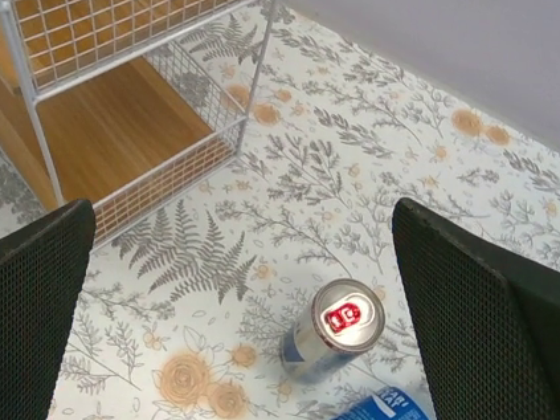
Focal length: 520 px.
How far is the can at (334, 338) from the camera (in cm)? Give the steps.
Actual span ≈ 4.8 cm
Edge pixels: (311, 303), (350, 361)
Apparent span = √((350 - 311)² + (361 - 303)²) = 70 px
Depth = focal length × actual span / apparent span = 520 × 4.8 / 70 = 35.7 cm
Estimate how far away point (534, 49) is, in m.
0.603
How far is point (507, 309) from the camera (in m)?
0.083
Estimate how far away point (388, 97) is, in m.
0.659
